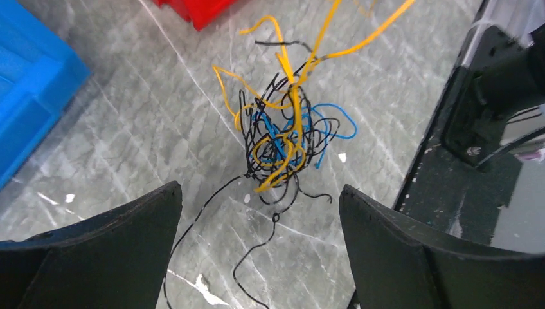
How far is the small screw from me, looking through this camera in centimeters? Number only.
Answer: 31.3
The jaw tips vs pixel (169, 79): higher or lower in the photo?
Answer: lower
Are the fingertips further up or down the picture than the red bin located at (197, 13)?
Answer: down
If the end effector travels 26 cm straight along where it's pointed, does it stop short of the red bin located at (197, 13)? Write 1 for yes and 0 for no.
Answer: 0
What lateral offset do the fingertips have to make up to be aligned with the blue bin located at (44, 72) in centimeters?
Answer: left: 14.4
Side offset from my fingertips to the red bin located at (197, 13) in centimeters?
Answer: left: 5.9
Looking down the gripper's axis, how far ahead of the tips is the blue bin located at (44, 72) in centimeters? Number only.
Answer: 7.4
